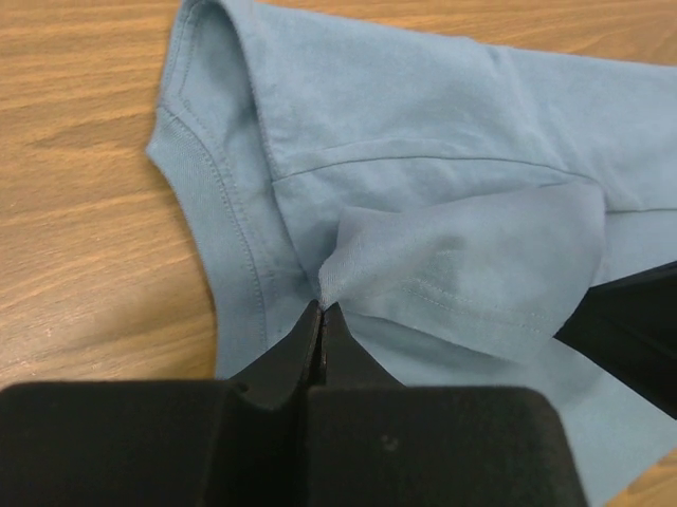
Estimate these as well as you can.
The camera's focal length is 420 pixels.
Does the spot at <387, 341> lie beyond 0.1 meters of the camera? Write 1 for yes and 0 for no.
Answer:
1
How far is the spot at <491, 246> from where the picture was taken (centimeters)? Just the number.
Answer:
18.1
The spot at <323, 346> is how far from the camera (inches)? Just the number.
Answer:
4.0
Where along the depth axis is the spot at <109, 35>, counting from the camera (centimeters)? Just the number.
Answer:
18.3
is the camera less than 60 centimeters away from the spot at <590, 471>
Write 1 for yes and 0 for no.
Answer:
1
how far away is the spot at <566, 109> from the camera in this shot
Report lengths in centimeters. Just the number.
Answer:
28.3
